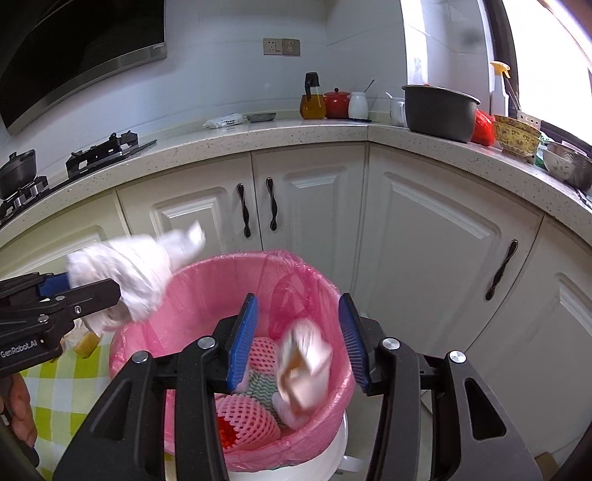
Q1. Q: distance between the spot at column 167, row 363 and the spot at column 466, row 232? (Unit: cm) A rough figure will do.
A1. 46

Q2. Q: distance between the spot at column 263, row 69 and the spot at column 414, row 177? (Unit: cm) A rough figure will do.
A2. 82

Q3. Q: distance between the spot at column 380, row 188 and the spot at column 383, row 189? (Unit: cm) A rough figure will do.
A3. 1

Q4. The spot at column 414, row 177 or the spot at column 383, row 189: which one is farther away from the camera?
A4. spot at column 383, row 189

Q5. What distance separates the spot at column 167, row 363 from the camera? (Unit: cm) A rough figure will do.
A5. 7

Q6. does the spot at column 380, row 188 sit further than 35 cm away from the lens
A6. Yes

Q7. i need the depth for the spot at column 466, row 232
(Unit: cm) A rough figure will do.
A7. 34

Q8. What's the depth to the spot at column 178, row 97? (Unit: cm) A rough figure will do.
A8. 70

